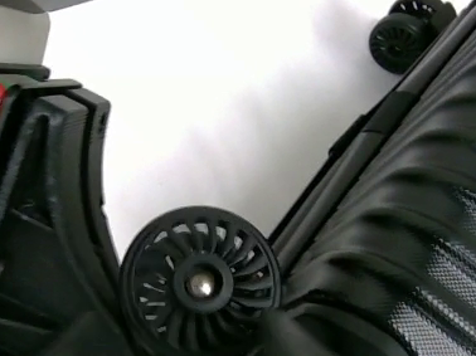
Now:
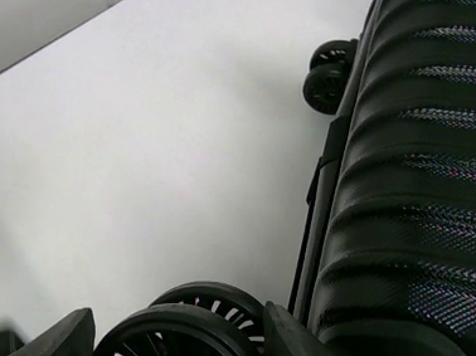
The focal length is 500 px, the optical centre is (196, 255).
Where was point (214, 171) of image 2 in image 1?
[213, 99]
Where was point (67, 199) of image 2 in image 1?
hidden
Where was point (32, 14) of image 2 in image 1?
out of view
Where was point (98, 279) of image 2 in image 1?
hidden
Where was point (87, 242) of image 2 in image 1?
hidden
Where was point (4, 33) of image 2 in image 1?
out of view
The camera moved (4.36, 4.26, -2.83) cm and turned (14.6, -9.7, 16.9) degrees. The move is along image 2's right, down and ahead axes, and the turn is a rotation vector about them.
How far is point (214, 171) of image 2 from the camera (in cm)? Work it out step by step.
In image 1: (213, 99)
Lens distortion: small
With the camera's turn undone = (213, 99) rotated by (-14.6, 9.7, -16.9) degrees = (269, 218)
Parallax in x = 269 − 214 = 55 px
Pixels from centre = 269 − 196 = 73 px
Depth = (focal length × move right − pixels from centre × move ahead) ÷ parallax = (500 × 4.36 − 73 × (-2.83)) ÷ 55 = (2180 − (-206.59)) ÷ 55 = 2386.59 ÷ 55 = 43.4 cm
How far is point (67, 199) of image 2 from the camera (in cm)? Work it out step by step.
In image 1: hidden, so can't triangulate
Estimated depth ≈ 45.5 cm
